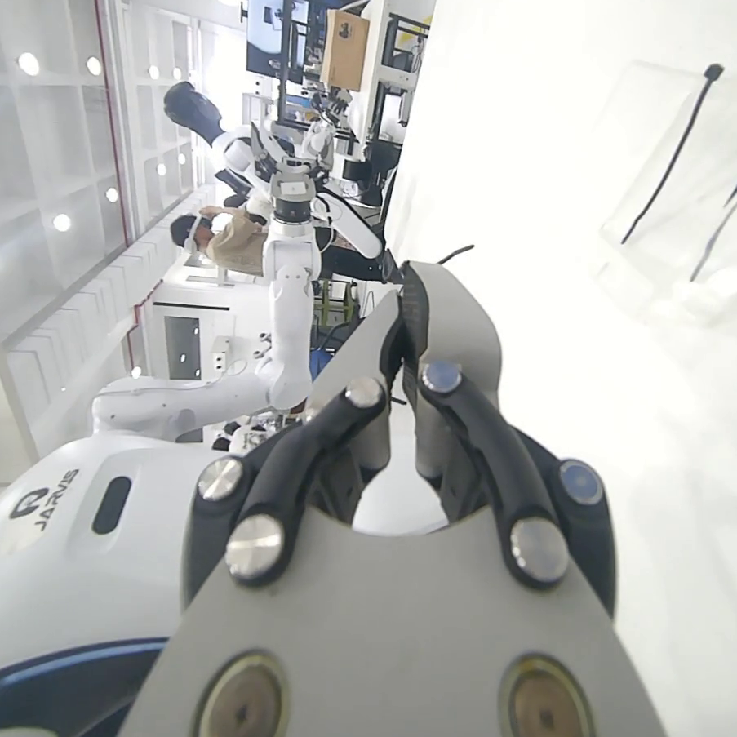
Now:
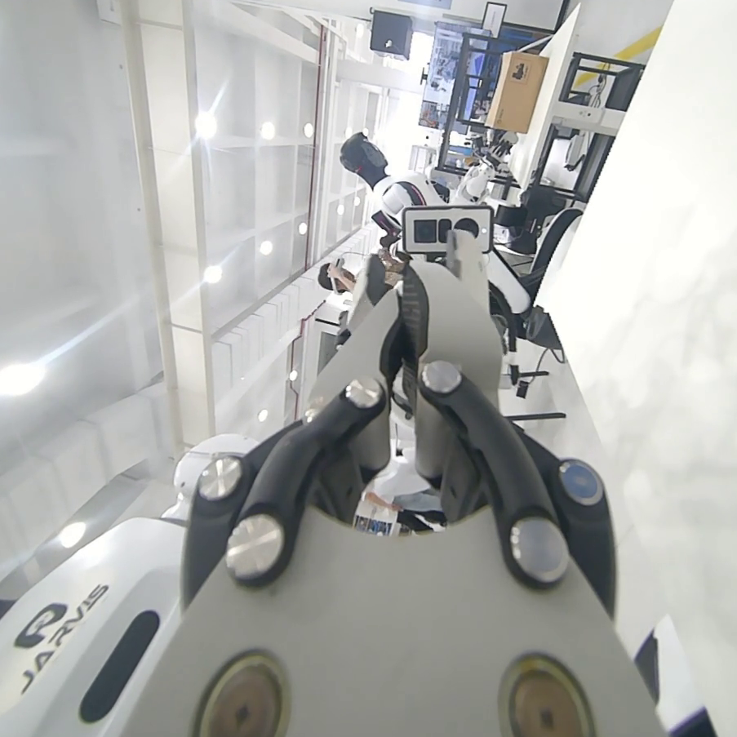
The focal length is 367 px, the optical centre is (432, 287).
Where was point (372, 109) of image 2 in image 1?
[181, 44]
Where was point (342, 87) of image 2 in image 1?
[133, 11]
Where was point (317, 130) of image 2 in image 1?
[107, 66]
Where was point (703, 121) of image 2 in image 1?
[453, 107]
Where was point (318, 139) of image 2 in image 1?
[111, 78]
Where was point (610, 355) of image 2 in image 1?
[427, 250]
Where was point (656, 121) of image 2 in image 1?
[437, 102]
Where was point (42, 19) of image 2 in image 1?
out of view
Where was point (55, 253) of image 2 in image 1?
out of view
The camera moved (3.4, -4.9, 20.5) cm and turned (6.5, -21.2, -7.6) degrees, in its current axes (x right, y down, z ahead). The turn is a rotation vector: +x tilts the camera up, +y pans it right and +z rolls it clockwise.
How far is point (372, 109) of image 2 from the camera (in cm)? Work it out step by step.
Match in image 1: (181, 44)
Lens distortion: small
Corrected for the turn = (181, 44) rotated by (-6.5, 21.2, 7.6) degrees = (378, 111)
Disparity in x = 378 − 372 = 6 px, too small to triangulate
Depth by eye ≈ 524.9 cm
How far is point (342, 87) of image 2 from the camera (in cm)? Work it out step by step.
Match in image 1: (133, 11)
Lens distortion: small
Corrected for the turn = (133, 11) rotated by (-6.5, 21.2, 7.6) degrees = (350, 89)
Disparity in x = 350 − 342 = 8 px, too small to triangulate
Depth by eye ≈ 499.3 cm
